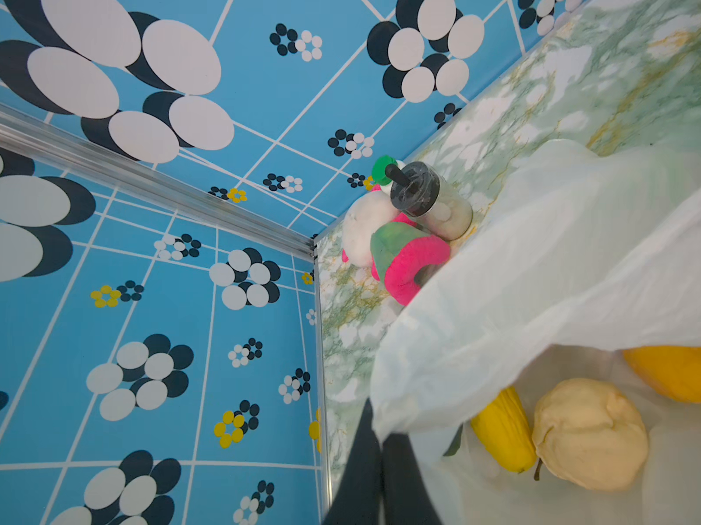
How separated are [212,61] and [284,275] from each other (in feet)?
1.322

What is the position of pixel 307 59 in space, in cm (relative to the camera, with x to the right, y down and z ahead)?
(-6.1, -28.1, 42.5)

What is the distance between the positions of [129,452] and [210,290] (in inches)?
9.17

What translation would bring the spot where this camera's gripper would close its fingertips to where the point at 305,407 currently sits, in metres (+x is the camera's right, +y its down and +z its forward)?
(-0.090, 0.213, 0.494)

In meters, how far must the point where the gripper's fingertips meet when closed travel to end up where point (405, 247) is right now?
0.304

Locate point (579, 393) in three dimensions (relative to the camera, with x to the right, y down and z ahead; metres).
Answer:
(0.184, 0.099, 0.225)

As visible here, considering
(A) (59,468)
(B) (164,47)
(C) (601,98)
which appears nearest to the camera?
(C) (601,98)

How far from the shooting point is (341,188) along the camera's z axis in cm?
62.7

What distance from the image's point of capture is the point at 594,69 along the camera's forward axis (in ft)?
1.060

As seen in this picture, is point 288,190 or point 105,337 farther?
point 288,190

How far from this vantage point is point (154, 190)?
21.59 inches

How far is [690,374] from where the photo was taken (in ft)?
0.582

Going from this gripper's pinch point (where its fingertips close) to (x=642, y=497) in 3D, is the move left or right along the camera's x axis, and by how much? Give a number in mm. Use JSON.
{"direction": "right", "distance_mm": 221}

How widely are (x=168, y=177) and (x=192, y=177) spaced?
0.126 ft

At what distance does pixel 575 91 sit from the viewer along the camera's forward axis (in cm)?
33.4

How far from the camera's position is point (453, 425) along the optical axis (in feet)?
0.283

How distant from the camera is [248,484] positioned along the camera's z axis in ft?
1.568

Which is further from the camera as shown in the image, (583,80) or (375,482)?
(583,80)

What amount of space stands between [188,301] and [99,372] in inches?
5.52

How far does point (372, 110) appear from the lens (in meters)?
0.494

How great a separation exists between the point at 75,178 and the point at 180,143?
6.12 inches

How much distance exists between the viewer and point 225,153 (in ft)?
1.769

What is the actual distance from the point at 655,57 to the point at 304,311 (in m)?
0.677

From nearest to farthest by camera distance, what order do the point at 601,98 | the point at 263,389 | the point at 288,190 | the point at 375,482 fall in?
the point at 375,482
the point at 601,98
the point at 263,389
the point at 288,190

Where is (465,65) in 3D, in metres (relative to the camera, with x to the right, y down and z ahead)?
(0.187, -0.297, 0.441)

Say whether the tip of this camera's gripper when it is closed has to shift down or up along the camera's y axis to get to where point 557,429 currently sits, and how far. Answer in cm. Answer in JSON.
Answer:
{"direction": "down", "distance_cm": 8.1}

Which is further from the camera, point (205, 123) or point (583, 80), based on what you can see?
point (205, 123)
